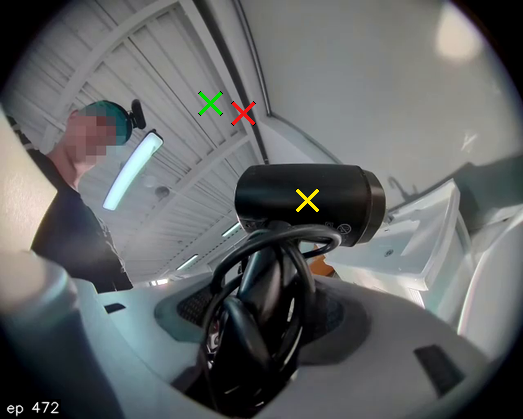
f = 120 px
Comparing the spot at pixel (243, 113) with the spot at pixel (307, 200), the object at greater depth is the spot at pixel (243, 113).
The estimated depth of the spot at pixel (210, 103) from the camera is 1136 millimetres.
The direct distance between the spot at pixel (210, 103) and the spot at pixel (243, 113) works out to 427 millimetres.
